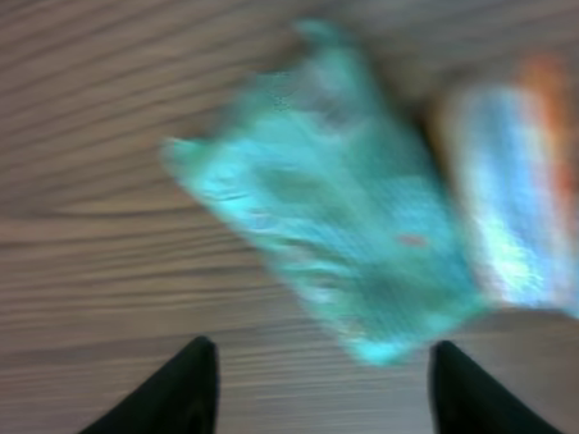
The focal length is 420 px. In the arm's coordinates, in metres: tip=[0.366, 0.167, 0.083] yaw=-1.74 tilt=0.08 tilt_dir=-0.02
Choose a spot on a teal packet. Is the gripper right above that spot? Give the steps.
Teal packet: at (310, 173)
Where the gripper would land: (337, 247)
Offset right in the image ≈ -0.010 m
Offset up in the image ≈ 0.028 m
Image right, in the arm's axes = (cos(yaw), sin(yaw)) = (cos(-1.74), sin(-1.74)) = (-0.168, -0.986)
Image up, in the arm's axes = (-sin(yaw), cos(yaw)) = (0.986, -0.168)
Move = offset right · image right + offset up · image up = -0.010 · (-0.168, -0.986) + 0.028 · (0.986, -0.168) = (0.029, 0.005) m
Goal = tip + move = (0.366, 0.167) + (0.029, 0.005) = (0.395, 0.172) m
Length of the move = √(0.029² + 0.005²) = 0.029 m
Lined up (within 0.02 m)? 0.029 ≥ 0.02, so no
